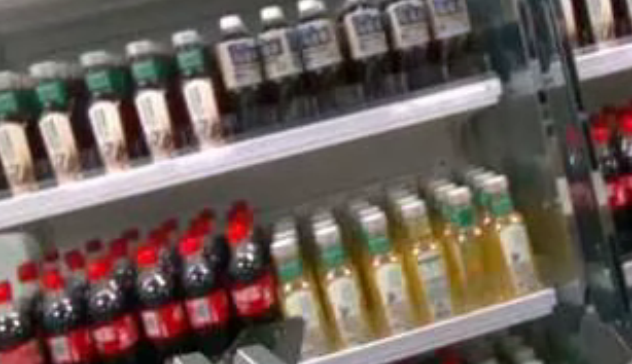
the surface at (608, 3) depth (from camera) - 111.2 centimetres
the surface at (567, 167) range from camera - 98.3 centimetres
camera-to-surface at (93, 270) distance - 107.3 centimetres
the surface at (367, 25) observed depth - 109.2 centimetres
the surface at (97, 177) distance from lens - 106.9 centimetres
